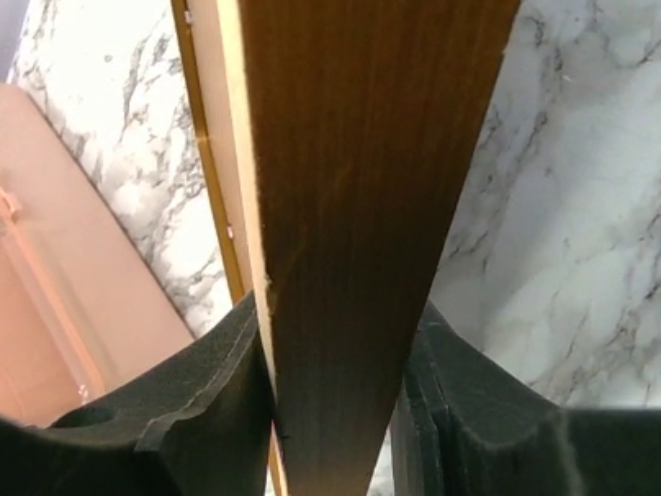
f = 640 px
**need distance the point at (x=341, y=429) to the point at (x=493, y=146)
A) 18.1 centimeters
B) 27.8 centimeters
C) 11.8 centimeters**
B)

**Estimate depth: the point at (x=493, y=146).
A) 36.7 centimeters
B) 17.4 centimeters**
A)

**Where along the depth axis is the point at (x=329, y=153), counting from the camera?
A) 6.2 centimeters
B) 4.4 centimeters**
A)

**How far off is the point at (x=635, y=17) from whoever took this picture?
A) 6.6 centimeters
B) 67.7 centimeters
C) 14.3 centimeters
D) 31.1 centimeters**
D)

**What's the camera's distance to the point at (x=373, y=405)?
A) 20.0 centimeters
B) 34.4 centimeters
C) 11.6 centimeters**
C)

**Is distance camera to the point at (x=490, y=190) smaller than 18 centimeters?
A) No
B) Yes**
A)

